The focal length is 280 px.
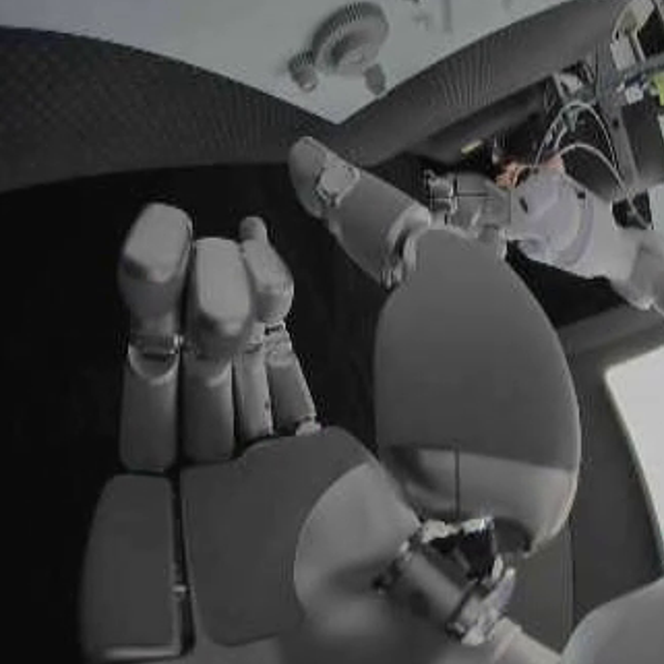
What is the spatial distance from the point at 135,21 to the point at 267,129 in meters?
0.204

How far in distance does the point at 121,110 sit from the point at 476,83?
0.512 m

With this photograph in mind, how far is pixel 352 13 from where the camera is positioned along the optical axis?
131 mm

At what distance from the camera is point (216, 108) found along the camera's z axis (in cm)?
18.7

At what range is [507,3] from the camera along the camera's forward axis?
0.151m

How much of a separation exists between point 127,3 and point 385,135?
50.0cm

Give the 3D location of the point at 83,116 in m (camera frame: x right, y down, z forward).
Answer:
(-0.160, -0.102, 0.111)

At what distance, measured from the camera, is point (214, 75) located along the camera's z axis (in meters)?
0.148

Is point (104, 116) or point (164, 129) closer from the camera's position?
point (104, 116)

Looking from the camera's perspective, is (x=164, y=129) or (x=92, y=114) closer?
(x=92, y=114)

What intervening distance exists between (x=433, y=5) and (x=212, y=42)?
0.565 ft

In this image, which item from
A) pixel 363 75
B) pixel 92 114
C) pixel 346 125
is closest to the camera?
pixel 92 114

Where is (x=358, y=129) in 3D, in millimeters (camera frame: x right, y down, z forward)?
(45, -257, 395)

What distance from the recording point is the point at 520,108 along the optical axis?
977mm

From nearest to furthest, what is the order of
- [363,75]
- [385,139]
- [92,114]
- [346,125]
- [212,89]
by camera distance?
[92,114] < [212,89] < [363,75] < [346,125] < [385,139]

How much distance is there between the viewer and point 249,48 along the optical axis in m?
0.135

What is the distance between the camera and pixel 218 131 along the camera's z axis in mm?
224

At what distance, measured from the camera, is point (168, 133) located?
185 millimetres

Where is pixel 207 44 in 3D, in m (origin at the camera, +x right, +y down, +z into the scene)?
(-0.074, -0.132, 0.116)

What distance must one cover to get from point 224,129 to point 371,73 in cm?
15.1

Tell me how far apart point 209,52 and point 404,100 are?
31.5 cm

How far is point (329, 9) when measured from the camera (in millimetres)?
128

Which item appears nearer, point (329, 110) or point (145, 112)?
point (145, 112)
